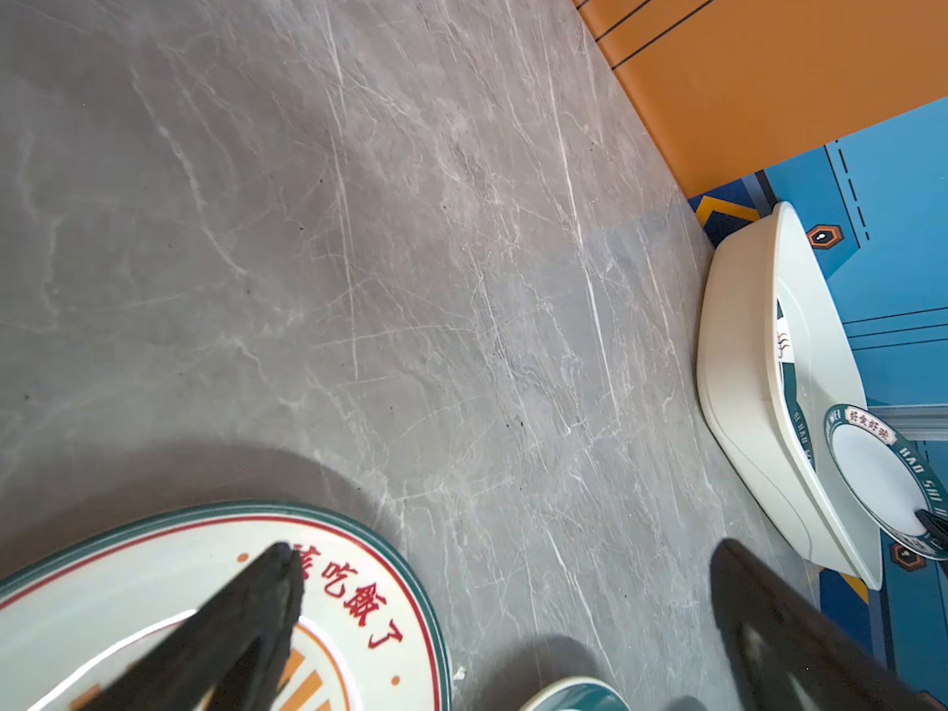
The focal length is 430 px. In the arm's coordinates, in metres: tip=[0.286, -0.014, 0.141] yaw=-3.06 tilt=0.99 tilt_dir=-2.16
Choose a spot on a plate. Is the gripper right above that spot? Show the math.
Plate: at (52, 633)
Spot straight below the gripper: (310, 512)
Error right in the picture ~ -0.067 m
Error up in the picture ~ -0.025 m
Picture right, in the arm's axes = (cos(yaw), sin(yaw)) = (cos(-3.06), sin(-3.06)) = (-0.997, -0.082)
Picture up, in the arm's axes = (-sin(yaw), cos(yaw)) = (0.082, -0.997)
Move = error right * picture right + error up * picture up = -0.067 * (-0.997, -0.082) + (-0.025) * (0.082, -0.997) = (0.065, 0.030) m
Goal = tip + move = (0.286, -0.014) + (0.065, 0.030) = (0.351, 0.016) m
Length of the move = sqrt(0.065**2 + 0.030**2) = 0.072 m
Lined up (within 0.02 m)? 0.072 >= 0.02, so no
